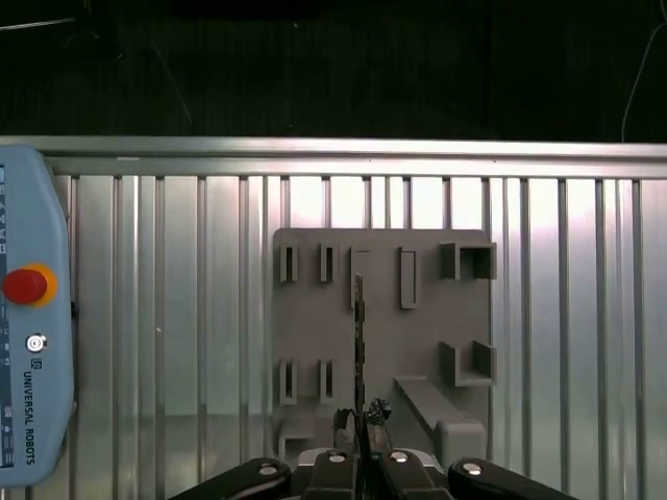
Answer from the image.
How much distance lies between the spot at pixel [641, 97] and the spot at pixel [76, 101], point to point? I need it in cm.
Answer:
I'd say 168.8 centimeters.
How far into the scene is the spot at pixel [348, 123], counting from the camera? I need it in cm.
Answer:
About 119.5 centimeters.
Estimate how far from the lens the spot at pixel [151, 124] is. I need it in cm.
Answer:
It's 117.0 centimeters away.
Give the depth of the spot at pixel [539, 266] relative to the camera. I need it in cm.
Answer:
Depth: 40.9 centimeters.
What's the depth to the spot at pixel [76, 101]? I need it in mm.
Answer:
Estimated at 1156 millimeters.
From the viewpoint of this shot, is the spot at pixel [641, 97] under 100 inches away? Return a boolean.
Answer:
True
